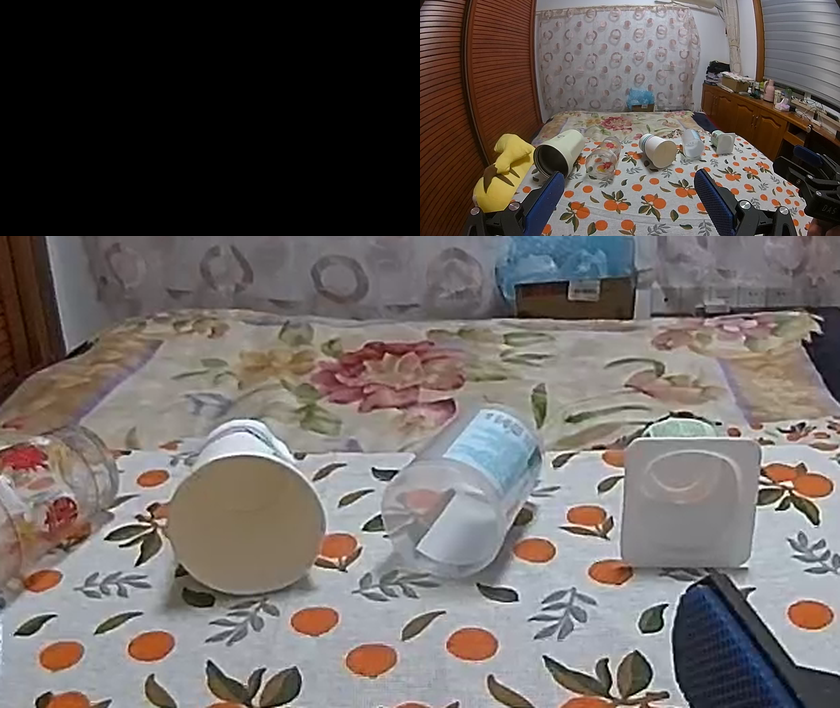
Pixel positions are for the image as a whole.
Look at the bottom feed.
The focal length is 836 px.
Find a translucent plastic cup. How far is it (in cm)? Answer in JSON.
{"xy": [460, 491], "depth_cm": 35.8}
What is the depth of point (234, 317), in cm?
166.8
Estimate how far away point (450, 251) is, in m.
2.25
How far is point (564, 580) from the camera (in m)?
0.36
